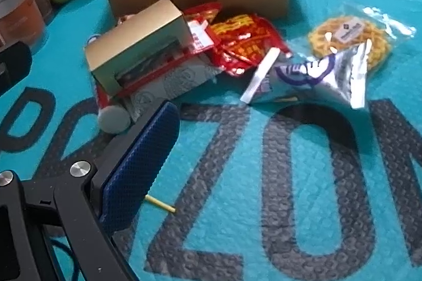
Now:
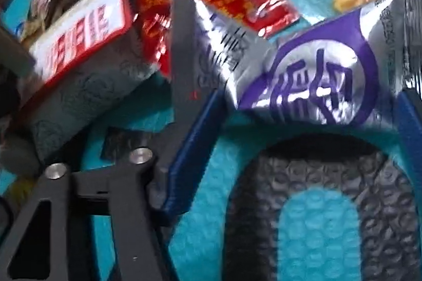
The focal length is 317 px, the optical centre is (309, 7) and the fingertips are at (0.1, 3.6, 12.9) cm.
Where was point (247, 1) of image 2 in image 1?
[266, 44]
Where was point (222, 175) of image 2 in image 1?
[258, 122]
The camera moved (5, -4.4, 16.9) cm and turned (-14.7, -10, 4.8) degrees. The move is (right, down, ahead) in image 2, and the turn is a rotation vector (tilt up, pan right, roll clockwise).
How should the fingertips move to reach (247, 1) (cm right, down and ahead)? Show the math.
Same point in image 1: (266, 44)
Lens distortion: small
Corrected for the turn = (266, 44) rotated by (14.7, 10, -4.8) degrees = (322, -37)
Disparity in x = 322 - 247 = 75 px
Pixels from centre = 322 - 309 = 13 px
Depth = (focal length * move right - pixels from centre * move ahead) / disparity = (317 * 5 - 13 * 16.9) / 75 = (1585 - 219.7) / 75 = 1365.3 / 75 = 18.2 cm
Right of the camera = (x - centre x) * depth / focal length = (247 - 309) * 18.2 / 317 = -3.6 cm
Down from the camera = (y - centre y) * depth / focal length = (1 - 7) * 18.2 / 317 = -0.3 cm
Offset = (right, down, depth) - fingertips = (-3.6, -0.3, 18.2) - (0.1, 3.6, 12.9) = (-3.7, -3.9, 5.3) cm
If I closed now, would that point be between the fingertips? no
